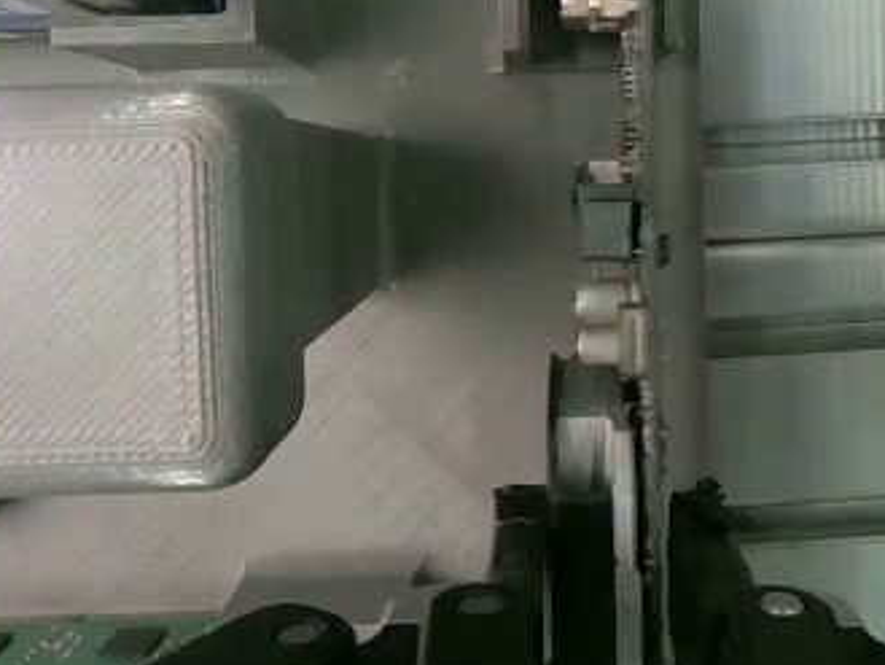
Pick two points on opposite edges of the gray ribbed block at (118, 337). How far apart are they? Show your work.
Physical span ~ 2.8 cm
Edges: (109, 87), (124, 491)
Apparent span = sqrt((124 - 109)**2 + (491 - 87)**2) = 404 px
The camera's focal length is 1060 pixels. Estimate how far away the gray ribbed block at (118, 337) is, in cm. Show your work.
Depth = focal length * physical span / apparent span = 1060 * 2.8 / 404 = 7.3 cm
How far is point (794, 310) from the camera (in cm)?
22.1
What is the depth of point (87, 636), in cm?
20.3
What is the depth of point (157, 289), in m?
0.071
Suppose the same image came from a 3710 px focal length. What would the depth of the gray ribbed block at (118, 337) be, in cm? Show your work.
Depth = focal length * physical span / apparent span = 3710 * 2.8 / 404 = 25.7 cm
